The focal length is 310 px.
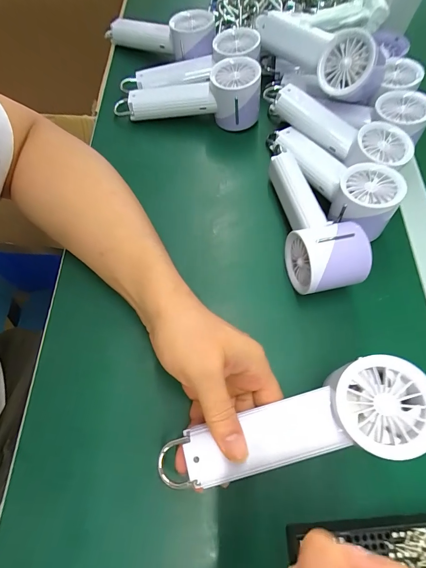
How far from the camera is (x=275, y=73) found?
0.427 meters

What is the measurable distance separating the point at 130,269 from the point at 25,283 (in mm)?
1024

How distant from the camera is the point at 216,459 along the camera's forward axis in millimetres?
217

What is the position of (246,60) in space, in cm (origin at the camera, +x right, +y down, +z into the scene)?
(4.1, -26.9, 36.9)

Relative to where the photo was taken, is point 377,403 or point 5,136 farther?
point 5,136

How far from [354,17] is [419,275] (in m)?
0.356

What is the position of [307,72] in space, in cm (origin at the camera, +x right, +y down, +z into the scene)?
(12.4, -27.9, 40.4)

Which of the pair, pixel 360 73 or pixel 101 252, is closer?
pixel 101 252

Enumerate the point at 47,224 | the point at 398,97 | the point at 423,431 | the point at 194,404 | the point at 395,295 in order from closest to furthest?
1. the point at 423,431
2. the point at 194,404
3. the point at 47,224
4. the point at 395,295
5. the point at 398,97

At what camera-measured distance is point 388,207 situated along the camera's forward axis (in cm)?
29.7

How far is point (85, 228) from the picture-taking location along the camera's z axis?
27.6 centimetres

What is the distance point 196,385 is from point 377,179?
0.276 meters

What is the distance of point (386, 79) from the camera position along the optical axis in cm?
37.5

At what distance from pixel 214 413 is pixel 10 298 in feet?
3.774

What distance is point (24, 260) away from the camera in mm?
1048

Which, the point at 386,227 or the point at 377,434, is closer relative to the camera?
the point at 377,434

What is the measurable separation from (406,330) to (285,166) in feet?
0.732

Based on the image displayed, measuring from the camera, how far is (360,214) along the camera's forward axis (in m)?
0.308

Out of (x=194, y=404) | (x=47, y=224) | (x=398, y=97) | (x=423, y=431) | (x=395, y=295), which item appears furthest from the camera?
(x=398, y=97)

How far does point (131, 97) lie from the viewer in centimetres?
40.7

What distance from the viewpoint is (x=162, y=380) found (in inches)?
11.33

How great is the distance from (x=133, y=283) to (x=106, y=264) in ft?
0.115

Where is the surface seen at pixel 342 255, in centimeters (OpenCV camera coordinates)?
(11.7, -2.6, 27.7)
